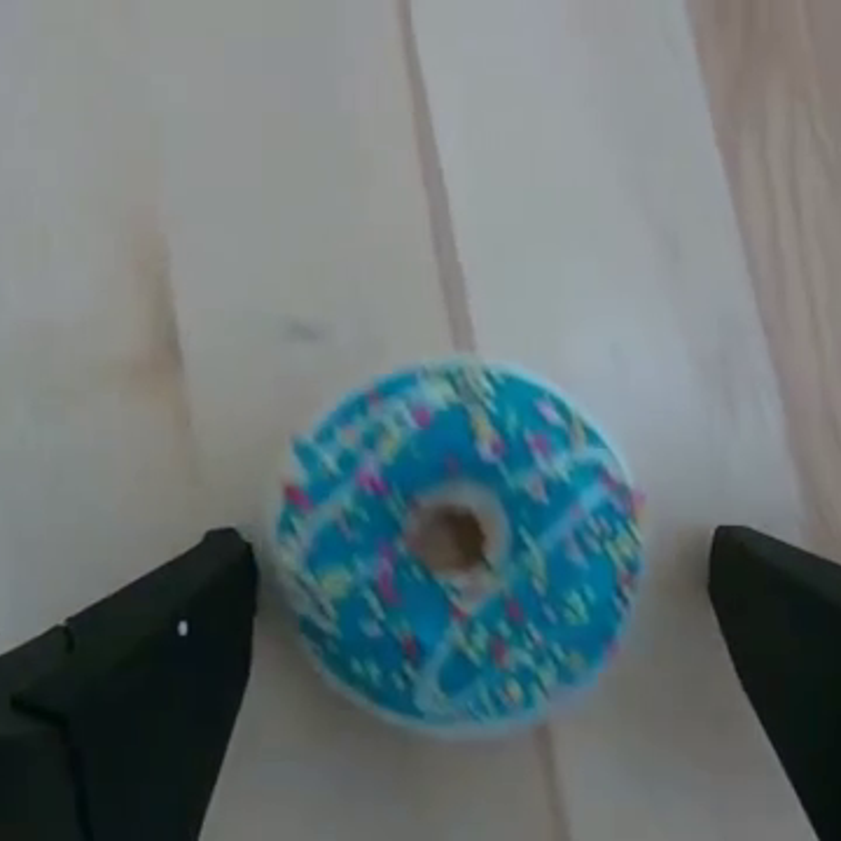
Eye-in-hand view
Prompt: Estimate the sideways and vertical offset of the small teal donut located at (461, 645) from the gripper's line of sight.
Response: left: 0.5 centimetres and down: 0.0 centimetres

